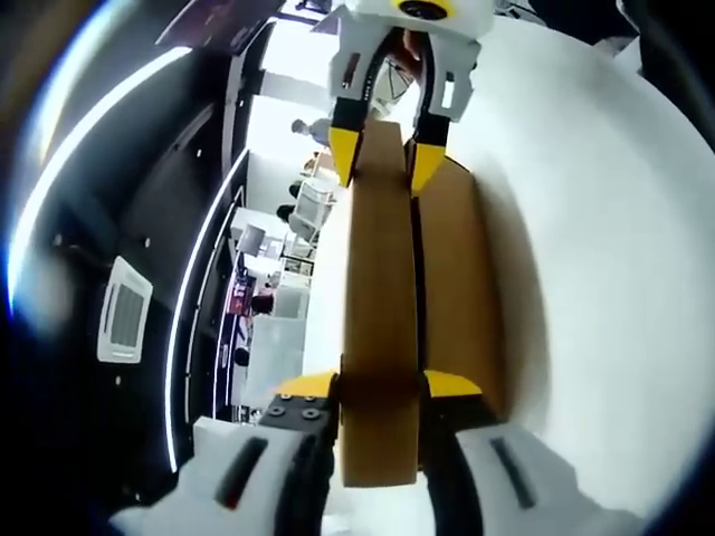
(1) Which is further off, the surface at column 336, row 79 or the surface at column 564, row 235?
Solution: the surface at column 564, row 235
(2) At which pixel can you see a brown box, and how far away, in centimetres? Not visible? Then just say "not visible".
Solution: column 458, row 279, 18.1 centimeters
